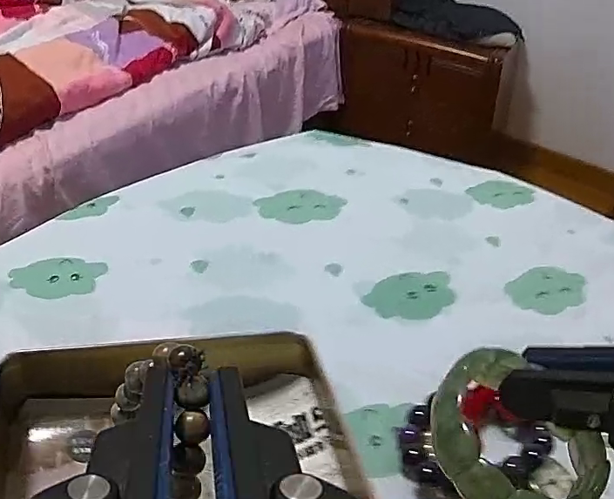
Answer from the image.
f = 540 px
Comparing point (87, 50) with point (235, 484), the object at greater depth is point (87, 50).
The 3D distance between point (235, 484) and point (537, 20) comes to 193.2 cm.
Point (504, 266) lies at roughly 37.5 cm from the camera.
Of point (147, 186) and point (537, 20), the lower depth value goes to point (147, 186).
